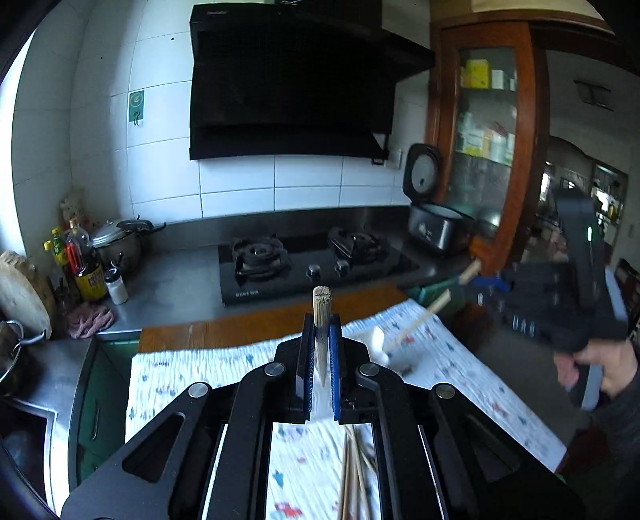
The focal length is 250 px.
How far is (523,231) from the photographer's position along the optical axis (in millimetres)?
901

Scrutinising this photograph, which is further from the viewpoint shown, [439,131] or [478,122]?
[439,131]

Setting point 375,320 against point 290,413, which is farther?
point 375,320

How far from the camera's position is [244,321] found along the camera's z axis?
0.61 metres

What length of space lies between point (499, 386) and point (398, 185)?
1.16m

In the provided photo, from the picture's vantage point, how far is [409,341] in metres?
0.57

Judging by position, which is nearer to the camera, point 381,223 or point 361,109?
point 361,109

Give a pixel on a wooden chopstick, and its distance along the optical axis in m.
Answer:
[321,300], 0.107 m

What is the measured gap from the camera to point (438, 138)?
46.00 inches

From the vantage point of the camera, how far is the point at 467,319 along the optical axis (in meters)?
1.14

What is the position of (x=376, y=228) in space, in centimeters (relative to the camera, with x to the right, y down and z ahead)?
(29.8, -16.6, 134.2)

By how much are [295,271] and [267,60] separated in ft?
2.71

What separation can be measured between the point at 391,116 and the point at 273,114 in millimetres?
562

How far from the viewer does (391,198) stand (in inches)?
52.61

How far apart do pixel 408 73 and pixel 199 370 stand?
50.23 inches

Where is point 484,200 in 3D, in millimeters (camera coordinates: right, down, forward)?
(830, -300, 1048)

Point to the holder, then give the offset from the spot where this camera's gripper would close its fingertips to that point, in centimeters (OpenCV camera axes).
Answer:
[376,344], offset (9.5, 11.7, 28.0)

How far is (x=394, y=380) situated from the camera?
0.07m

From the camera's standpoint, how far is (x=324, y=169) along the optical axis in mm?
1113
